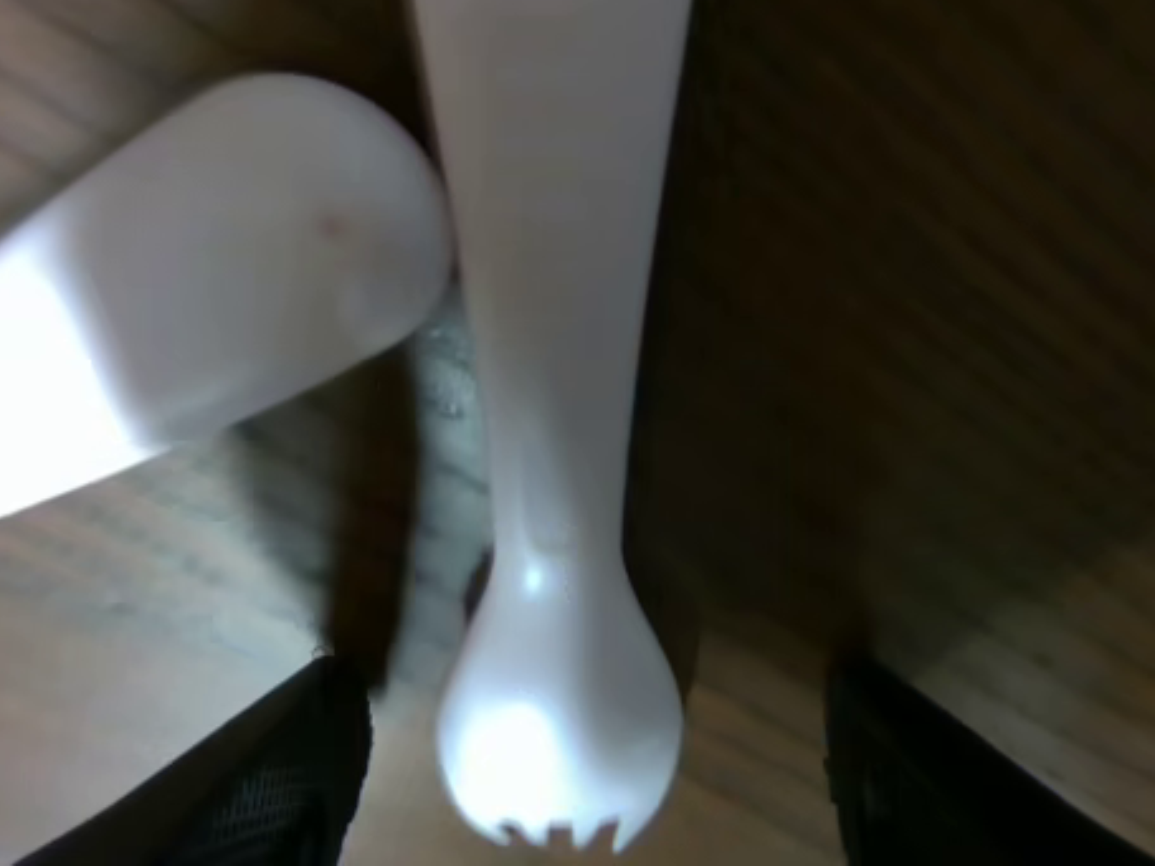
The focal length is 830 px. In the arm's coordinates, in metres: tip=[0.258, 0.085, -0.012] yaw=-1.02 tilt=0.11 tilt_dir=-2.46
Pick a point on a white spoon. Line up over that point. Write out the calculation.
White spoon: pixel (231, 262)
Spot straight below the gripper: (576, 701)
Error right in the picture ~ -0.028 m
Error up in the picture ~ 0.054 m
Picture right, in the arm's axes = (cos(yaw), sin(yaw)) = (cos(-1.02), sin(-1.02)) = (0.523, -0.852)
Picture up, in the arm's axes = (-sin(yaw), cos(yaw)) = (0.852, 0.523)
Move = error right * picture right + error up * picture up = -0.028 * (0.523, -0.852) + 0.054 * (0.852, 0.523) = (0.031, 0.052) m
Goal = tip + move = (0.258, 0.085) + (0.031, 0.052) = (0.289, 0.137) m
Length of the move = sqrt(0.031**2 + 0.052**2) = 0.061 m
Lined up to begin with (within 0.02 m)? 0.061 >= 0.02, so no
